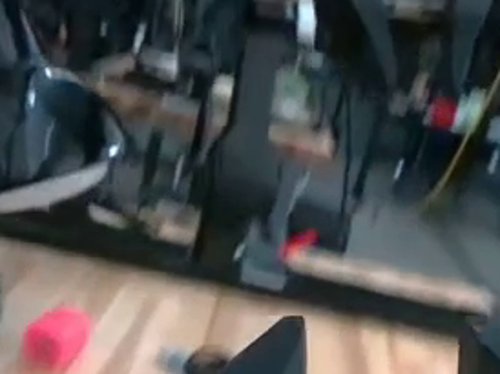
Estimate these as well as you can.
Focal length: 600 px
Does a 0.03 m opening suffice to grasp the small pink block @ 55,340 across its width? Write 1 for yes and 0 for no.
0
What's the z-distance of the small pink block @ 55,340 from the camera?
Depth: 44.9 cm.
